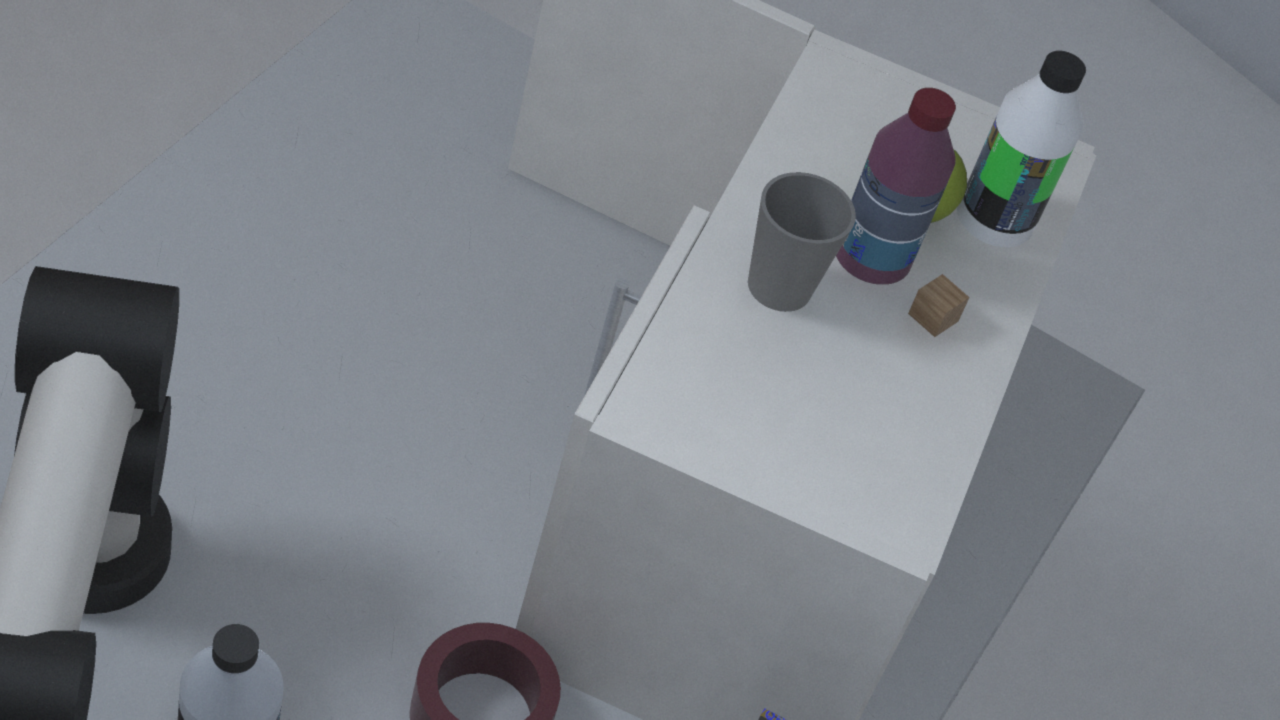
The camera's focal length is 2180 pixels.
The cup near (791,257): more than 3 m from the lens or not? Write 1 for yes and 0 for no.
0
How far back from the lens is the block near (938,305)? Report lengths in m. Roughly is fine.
Approximately 1.5 m
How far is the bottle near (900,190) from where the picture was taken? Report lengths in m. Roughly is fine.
Approximately 1.5 m
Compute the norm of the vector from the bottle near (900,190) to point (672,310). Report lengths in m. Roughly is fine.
Approximately 0.2 m
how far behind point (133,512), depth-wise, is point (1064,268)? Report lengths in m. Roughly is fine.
Approximately 1.6 m
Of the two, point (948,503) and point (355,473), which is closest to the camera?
Point (948,503)
